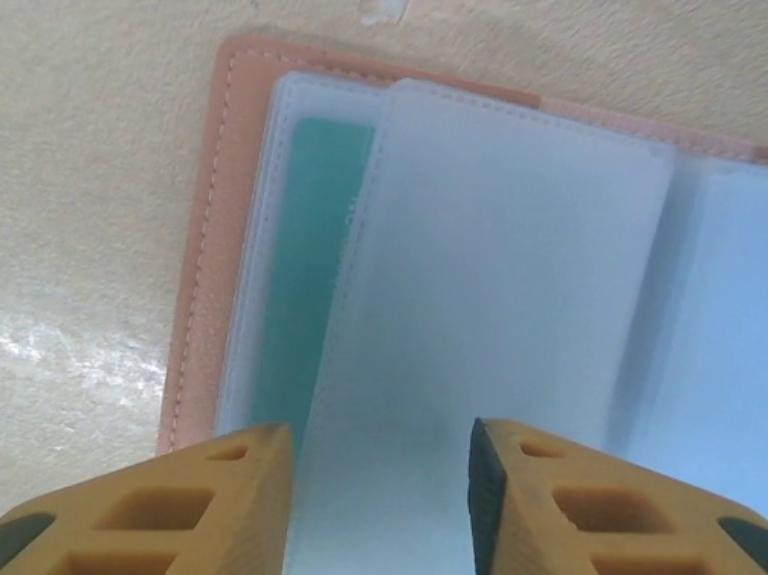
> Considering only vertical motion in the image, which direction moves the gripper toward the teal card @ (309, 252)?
Up.
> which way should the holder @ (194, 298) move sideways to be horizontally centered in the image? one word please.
Right.
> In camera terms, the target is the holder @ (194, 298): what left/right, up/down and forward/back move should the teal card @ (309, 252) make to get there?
2.2 centimetres left, then 0.9 centimetres down, then 0.3 centimetres forward.
